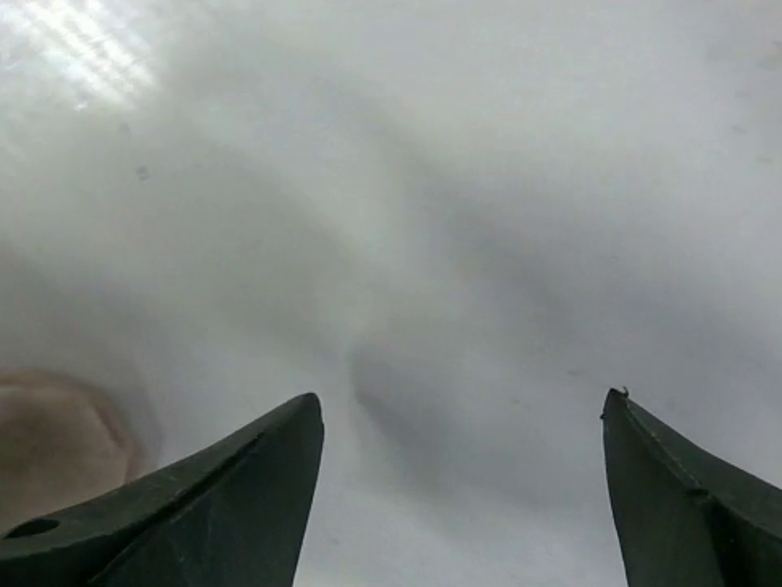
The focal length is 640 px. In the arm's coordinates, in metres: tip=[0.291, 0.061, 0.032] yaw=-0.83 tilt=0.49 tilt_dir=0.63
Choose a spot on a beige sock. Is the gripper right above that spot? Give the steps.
Beige sock: at (39, 445)
Where the gripper would land: (458, 367)
Gap right in the image ~ -0.112 m
Gap up in the image ~ -0.018 m
Image right, in the arm's axes = (cos(yaw), sin(yaw)) = (cos(-0.83), sin(-0.83)) = (0.675, -0.738)
Image up, in the arm's axes = (-sin(yaw), cos(yaw)) = (0.738, 0.675)
Move = gap right * image right + gap up * image up = -0.112 * (0.675, -0.738) + (-0.018) * (0.738, 0.675) = (-0.089, 0.071) m
New position = tip + move = (0.291, 0.061) + (-0.089, 0.071) = (0.202, 0.132) m
Distance to move = sqrt((-0.089)**2 + 0.071**2) = 0.114 m
Lined up (within 0.02 m)? 0.114 >= 0.02, so no
